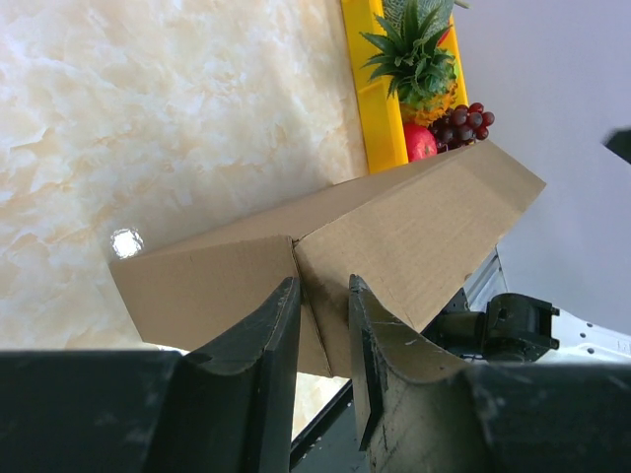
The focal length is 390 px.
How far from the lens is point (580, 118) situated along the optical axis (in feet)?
2.096

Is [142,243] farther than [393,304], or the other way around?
[142,243]

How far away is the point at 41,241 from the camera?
23.9cm

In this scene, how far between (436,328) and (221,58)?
1.487 ft

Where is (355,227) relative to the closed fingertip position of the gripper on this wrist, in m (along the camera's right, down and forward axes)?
(0.014, -0.024, 0.021)

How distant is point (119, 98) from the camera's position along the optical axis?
285 millimetres

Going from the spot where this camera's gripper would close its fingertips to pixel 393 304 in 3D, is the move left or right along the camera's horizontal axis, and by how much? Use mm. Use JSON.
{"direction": "right", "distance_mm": 30}

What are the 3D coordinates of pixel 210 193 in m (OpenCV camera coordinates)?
(-0.095, -0.038, 0.332)

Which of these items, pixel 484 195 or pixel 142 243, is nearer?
pixel 484 195

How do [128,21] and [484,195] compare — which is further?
[128,21]

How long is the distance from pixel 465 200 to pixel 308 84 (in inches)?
10.98

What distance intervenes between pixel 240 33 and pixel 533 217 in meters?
0.628

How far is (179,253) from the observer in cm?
20.3

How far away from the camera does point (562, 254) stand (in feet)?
2.384

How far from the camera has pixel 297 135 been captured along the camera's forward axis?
1.378 feet

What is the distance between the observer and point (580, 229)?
2.279 feet

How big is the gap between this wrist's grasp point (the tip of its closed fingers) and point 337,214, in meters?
0.040

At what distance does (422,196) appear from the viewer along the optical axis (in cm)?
21.4

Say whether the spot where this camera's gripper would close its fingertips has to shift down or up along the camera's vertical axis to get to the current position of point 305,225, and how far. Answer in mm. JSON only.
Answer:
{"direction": "up", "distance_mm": 25}

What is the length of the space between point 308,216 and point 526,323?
0.404 metres

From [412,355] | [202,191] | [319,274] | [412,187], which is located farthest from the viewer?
[202,191]

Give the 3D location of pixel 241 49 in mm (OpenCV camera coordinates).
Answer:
(-78, -185, 377)

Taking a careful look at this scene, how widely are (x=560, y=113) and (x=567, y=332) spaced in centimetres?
39.1

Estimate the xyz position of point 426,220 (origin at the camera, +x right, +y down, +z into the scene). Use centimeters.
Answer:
(5.6, -0.9, 20.3)

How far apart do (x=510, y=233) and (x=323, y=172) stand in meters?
0.506

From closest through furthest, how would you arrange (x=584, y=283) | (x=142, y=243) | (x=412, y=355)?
(x=412, y=355)
(x=142, y=243)
(x=584, y=283)

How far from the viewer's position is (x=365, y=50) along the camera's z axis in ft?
1.609
